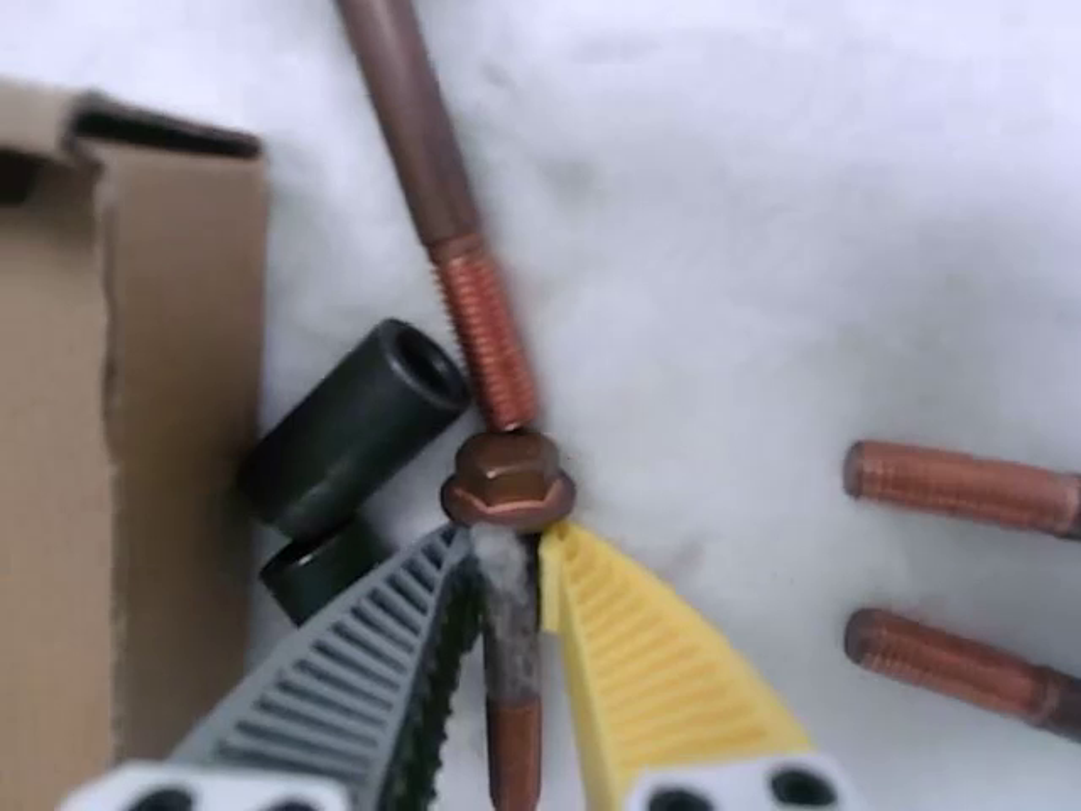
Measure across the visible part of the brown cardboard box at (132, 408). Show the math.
Physical size ≈ 8.8 cm
Opposite edges: (132, 108), (132, 756)
Size in pixels = 756 - 108 = 648 px
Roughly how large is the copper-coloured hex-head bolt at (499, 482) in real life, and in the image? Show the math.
Physical size ≈ 2.0 cm
Opposite edges: (446, 482), (573, 482)
Size in pixels = 573 - 446 = 127 px
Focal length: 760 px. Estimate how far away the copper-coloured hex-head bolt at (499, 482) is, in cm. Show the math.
Depth = focal length × physical size / size in pixels = 760 × 2.0 / 127 = 12.0 cm
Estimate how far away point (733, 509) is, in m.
0.133
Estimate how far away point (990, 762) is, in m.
0.140
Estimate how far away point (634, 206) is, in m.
0.121
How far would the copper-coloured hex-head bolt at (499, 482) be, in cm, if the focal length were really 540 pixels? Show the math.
Depth = focal length × physical size / size in pixels = 540 × 2.0 / 127 = 8.5 cm
